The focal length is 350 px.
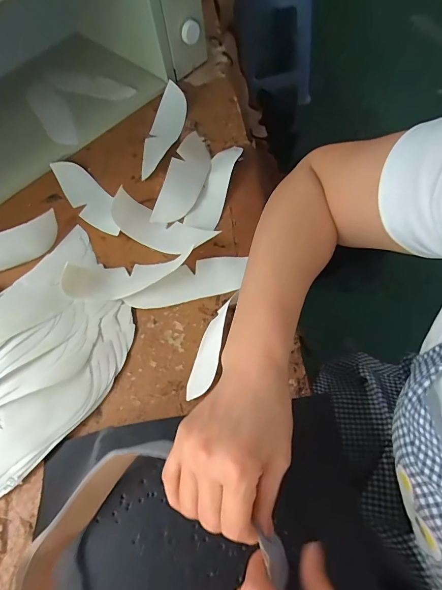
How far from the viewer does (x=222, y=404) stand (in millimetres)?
256

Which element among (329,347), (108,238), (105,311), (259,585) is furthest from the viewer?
(329,347)

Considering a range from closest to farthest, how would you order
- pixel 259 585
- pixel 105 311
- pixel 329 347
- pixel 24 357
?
pixel 259 585 → pixel 24 357 → pixel 105 311 → pixel 329 347

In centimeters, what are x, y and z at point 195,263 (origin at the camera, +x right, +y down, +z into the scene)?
(-3.6, -4.4, 49.1)

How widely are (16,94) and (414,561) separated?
0.895m

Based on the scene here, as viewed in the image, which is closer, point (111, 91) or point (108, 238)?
point (108, 238)

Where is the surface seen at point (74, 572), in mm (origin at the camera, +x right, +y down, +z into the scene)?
(-136, 258, 325)

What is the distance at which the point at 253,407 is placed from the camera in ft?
0.811

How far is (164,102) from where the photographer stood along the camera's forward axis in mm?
614

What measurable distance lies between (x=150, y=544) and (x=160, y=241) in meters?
0.357

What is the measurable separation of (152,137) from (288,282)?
417mm

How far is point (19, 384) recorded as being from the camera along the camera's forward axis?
1.256ft

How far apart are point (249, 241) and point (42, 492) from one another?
15.14 inches

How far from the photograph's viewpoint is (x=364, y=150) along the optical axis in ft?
1.062

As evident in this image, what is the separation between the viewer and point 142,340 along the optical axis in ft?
1.462

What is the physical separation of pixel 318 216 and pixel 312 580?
294mm

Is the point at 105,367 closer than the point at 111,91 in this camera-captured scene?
Yes

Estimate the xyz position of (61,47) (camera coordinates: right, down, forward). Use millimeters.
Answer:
(-324, -505, 714)

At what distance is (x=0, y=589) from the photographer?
1.116ft

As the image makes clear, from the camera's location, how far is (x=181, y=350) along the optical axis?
17.16 inches

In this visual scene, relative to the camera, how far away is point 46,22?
67.9 cm

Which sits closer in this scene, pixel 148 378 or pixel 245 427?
pixel 245 427
